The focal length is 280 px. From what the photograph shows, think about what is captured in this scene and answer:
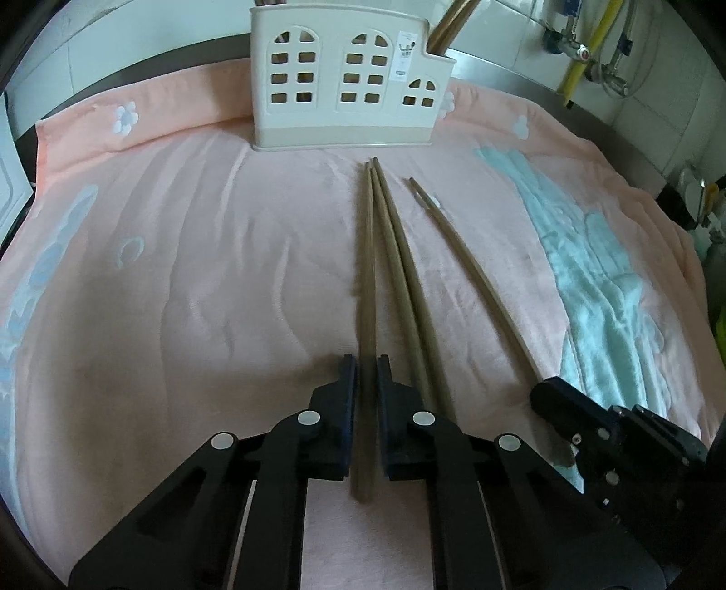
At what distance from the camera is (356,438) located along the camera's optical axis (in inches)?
4.33

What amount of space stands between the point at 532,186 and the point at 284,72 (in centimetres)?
29.2

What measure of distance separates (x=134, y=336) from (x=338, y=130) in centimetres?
23.6

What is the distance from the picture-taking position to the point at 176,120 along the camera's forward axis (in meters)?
0.228

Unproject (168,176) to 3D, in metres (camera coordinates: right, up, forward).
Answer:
(-0.182, 0.107, 0.193)

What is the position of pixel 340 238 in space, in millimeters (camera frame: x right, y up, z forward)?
(-16, 35, 174)

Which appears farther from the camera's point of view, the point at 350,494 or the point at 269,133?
the point at 269,133

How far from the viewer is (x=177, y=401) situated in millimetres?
103

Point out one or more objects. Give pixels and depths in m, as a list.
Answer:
- pink towel (181, 282): 0.138 m
- white utensil holder (345, 86): 0.196 m

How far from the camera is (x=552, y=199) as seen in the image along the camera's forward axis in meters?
0.269

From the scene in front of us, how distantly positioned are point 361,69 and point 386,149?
0.089 meters

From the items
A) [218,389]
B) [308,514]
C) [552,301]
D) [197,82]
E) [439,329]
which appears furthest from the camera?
[197,82]

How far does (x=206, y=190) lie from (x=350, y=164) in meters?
0.126

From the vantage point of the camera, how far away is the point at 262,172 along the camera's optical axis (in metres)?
0.206

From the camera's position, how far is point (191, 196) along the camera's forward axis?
0.181 metres

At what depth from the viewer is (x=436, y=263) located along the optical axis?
0.568 ft

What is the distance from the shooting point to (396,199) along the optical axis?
207mm

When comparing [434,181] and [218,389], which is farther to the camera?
[434,181]
